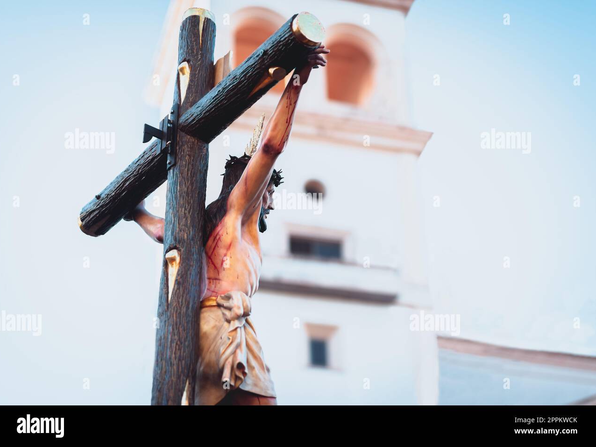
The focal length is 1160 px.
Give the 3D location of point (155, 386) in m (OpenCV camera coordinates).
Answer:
(-0.68, 0.78, 5.54)

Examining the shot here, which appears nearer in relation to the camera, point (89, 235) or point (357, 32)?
point (89, 235)

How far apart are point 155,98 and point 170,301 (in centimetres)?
1682

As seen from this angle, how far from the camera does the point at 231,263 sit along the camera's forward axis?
5.97 meters

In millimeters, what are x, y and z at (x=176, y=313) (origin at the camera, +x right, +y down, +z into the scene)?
(-593, 439, 5691)

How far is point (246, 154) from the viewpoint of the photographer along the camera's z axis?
6.36 meters

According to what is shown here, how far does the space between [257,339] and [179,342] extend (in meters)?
0.53

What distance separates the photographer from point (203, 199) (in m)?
6.10

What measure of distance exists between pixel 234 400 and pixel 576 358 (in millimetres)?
16071

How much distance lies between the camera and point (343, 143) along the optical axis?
21.1m

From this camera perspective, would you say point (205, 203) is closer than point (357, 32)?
Yes

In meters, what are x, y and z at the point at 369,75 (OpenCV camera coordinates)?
(1.39, -2.87, 22.61)

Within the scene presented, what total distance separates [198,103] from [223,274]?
0.93 meters

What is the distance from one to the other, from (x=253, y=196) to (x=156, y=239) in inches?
26.3

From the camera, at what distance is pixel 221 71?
6433 millimetres

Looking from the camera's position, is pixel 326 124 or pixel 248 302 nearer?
pixel 248 302

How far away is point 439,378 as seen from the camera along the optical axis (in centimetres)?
2000

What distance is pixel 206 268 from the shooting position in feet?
19.6

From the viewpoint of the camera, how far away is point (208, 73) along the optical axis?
6453 mm

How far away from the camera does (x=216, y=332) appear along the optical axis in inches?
226

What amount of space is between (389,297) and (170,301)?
13956 mm
